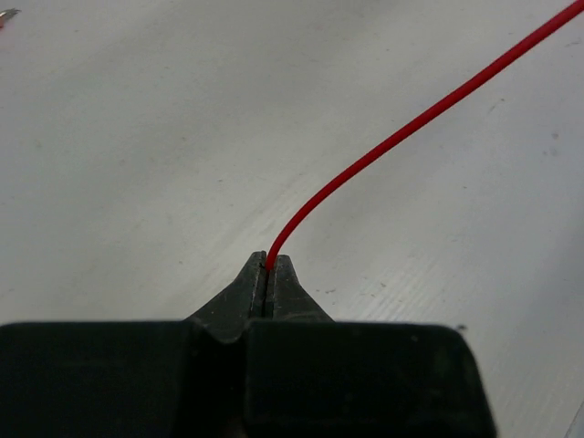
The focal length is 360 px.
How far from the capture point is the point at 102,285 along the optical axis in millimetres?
200

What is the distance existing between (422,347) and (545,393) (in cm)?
24.5

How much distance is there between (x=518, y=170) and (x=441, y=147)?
60mm

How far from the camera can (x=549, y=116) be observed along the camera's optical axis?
280mm

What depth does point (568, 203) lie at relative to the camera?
0.256 m

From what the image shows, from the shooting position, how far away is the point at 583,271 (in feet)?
0.787

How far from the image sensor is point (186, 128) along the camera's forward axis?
238mm

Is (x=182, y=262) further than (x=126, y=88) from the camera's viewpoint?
No

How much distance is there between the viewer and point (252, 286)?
10.4 cm

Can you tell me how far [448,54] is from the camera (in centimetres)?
28.8

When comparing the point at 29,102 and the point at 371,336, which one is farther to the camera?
the point at 29,102

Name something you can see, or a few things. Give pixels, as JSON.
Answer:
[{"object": "cable", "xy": [410, 129]}]

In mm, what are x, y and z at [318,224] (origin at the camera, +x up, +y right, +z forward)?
(-2, 21, 228)

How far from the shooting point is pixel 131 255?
0.207m

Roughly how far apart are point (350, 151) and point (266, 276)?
0.512 ft

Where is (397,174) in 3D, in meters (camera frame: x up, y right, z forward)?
(0.033, 0.077, 0.246)

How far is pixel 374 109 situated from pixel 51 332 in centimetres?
26.1

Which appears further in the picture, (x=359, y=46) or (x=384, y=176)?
(x=359, y=46)
